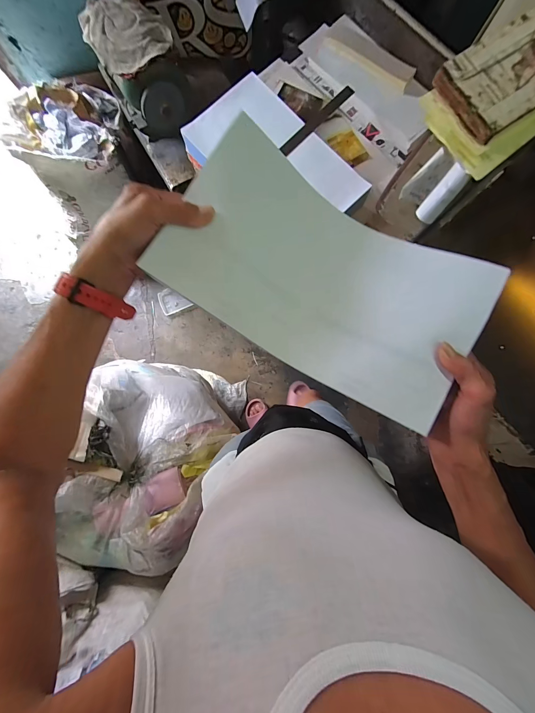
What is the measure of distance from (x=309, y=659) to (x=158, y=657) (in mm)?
84

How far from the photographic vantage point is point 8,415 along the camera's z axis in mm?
252

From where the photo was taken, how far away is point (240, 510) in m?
0.298

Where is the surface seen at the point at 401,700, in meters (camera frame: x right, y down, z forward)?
(0.065, 0.168, 0.139)

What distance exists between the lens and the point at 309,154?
57.4cm

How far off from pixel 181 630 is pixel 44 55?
1.625 meters

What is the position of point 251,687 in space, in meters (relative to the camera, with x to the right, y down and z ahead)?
(-0.008, 0.166, 0.142)

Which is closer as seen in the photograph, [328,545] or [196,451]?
[328,545]

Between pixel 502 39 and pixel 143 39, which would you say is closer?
pixel 502 39

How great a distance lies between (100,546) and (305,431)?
2.230ft

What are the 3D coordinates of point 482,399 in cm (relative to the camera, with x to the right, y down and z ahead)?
(20.9, 4.2, 27.7)

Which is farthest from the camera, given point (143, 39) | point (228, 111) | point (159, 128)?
point (159, 128)

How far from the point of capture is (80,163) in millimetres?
962

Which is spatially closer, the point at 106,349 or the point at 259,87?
the point at 259,87

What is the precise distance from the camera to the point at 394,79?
62.5cm

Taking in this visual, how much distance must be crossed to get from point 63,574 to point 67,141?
1.336m

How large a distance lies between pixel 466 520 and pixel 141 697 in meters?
0.350

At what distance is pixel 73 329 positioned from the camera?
27.8cm

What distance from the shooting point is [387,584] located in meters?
0.192

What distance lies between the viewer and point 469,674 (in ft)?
0.486

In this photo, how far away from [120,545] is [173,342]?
966 millimetres

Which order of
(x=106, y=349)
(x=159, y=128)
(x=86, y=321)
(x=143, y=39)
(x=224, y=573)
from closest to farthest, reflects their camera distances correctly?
(x=224, y=573) < (x=86, y=321) < (x=143, y=39) < (x=159, y=128) < (x=106, y=349)

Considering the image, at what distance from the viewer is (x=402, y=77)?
2.031 feet
